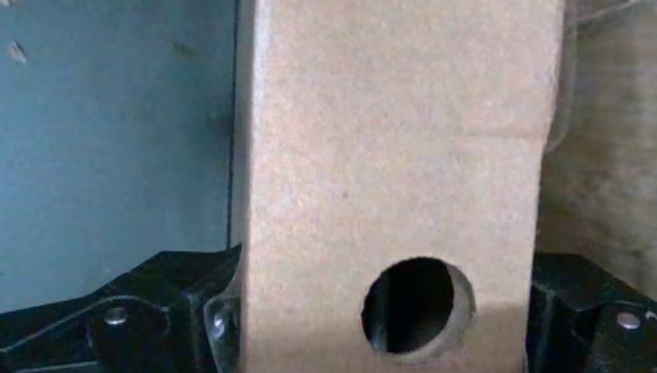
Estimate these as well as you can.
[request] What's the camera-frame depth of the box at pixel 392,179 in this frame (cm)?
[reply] 11.8 cm
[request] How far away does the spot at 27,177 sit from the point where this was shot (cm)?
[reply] 27.0 cm
